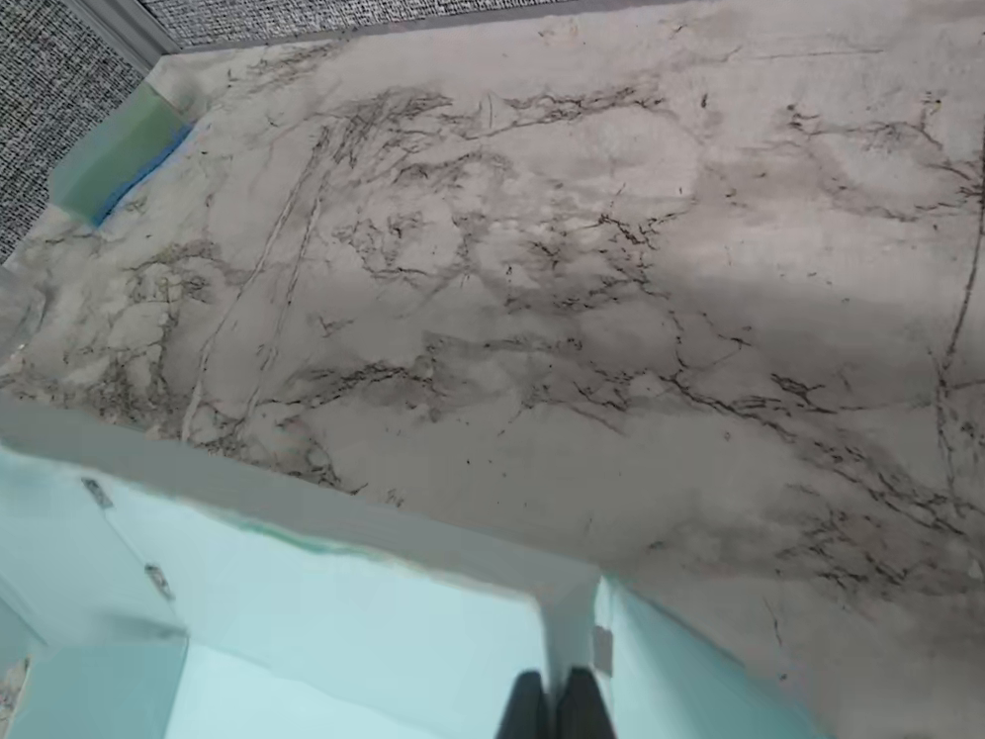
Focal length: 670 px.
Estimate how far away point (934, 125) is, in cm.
25.2
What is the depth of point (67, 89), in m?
0.66
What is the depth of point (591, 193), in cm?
31.3
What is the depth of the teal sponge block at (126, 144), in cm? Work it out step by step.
Actual size ≈ 11.1 cm
Edge pixels: (61, 208), (169, 103)
Size in pixels = √((169 − 61)² + (208 − 103)²) = 151 px
Distance from the camera = focal length × actual size / size in pixels = 670 × 11.1 / 151 = 49.3 cm
